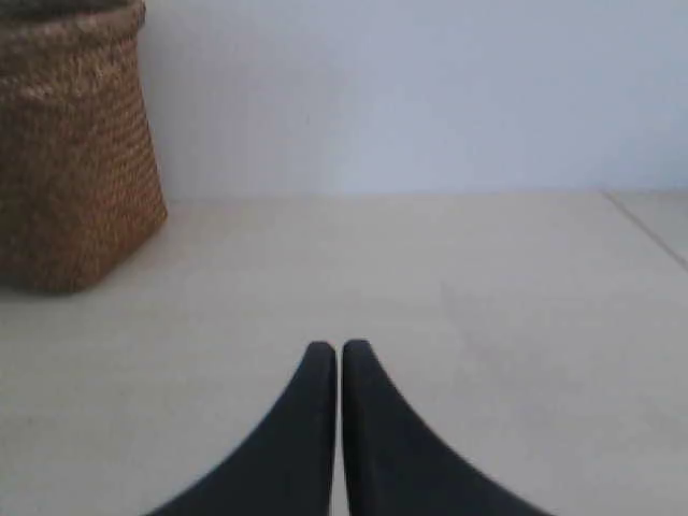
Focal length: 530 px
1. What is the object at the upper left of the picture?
A brown, woven-looking basket
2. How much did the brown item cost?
The photo doesn't show its price, so I can't tell.
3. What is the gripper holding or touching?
Nothing
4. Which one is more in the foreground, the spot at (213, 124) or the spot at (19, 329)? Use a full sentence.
In the depth comparison of the spot at (213, 124) and the spot at (19, 329), the closer one is the spot at (19, 329).
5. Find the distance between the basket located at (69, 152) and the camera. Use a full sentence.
Relative to the camera, the basket located at (69, 152) sits at a depth of 45.9 centimeters.
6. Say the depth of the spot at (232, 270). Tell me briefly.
The depth of the spot at (232, 270) is 53.9 centimeters.
